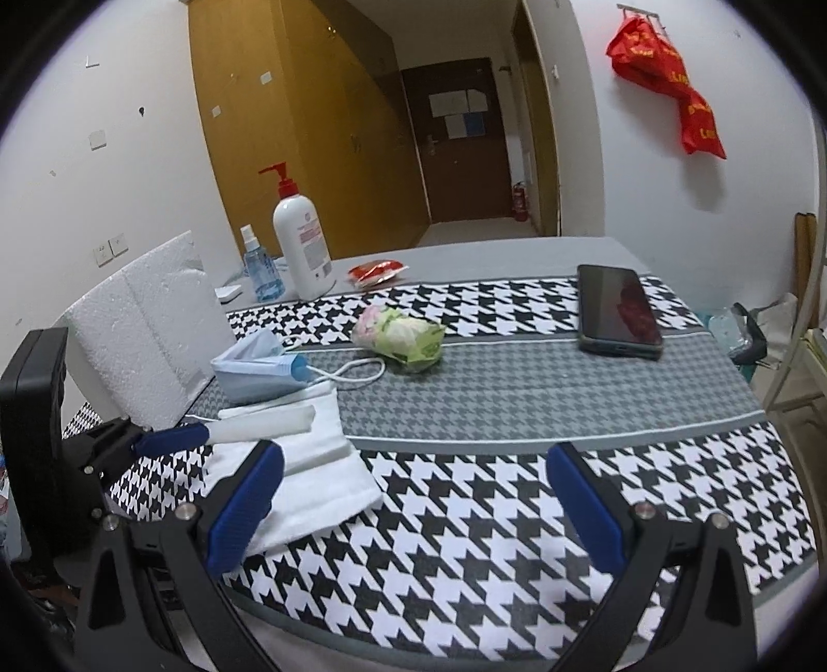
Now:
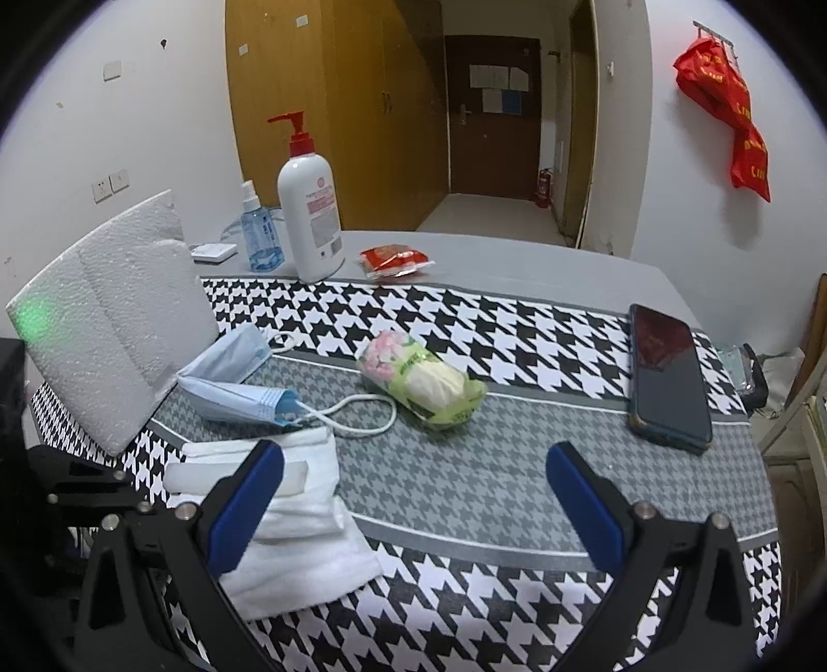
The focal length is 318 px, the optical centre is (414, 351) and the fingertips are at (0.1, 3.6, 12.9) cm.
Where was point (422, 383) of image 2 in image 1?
[398, 332]
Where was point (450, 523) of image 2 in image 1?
[432, 430]
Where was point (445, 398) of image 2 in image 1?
[415, 337]
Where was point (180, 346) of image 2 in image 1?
[207, 355]
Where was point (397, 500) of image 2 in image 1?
[389, 421]
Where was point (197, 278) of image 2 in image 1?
[217, 301]
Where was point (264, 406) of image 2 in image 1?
[282, 365]
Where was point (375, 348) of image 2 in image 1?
[362, 320]
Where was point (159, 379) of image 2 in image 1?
[191, 382]
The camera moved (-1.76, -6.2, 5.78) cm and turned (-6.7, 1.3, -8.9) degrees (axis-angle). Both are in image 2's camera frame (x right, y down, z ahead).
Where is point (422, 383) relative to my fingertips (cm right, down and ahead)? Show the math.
Same point in image 1: (398, 332)
Lens distortion: small
Corrected for the turn = (398, 332) rotated by (6.7, -1.3, 8.9) degrees = (397, 291)
Disparity in y = 291 - 383 = -92 px
Pixels from centre = 291 - 351 = -60 px
Depth = (focal length * move down - pixels from centre * move ahead) / disparity = (318 * (-6.2) - (-60) * 5.78) / (-92) = (-1971.6 - (-346.8)) / (-92) = -1624.8 / (-92) = 17.7 cm
Right of the camera = (x - centre x) * depth / focal length = (422 - 414) * 17.7 / 318 = 0.4 cm
Down from the camera = (y - centre y) * depth / focal length = (383 - 351) * 17.7 / 318 = 1.8 cm
Offset = (right, down, depth) - fingertips = (0.4, 1.8, 17.7) - (0.1, 3.6, 12.9) = (0.3, -1.8, 4.8) cm
Between the fingers? no
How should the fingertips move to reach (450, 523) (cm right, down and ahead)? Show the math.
Same point in image 1: (432, 430)
Lens distortion: too large to triangulate
Estimated depth ≈ 14.9 cm
Right of the camera ≈ 1.9 cm
Down from the camera ≈ 9.0 cm
Offset = (right, down, depth) - fingertips = (1.9, 9.0, 14.9) - (0.1, 3.6, 12.9) = (1.8, 5.4, 2.0) cm
Between the fingers? no
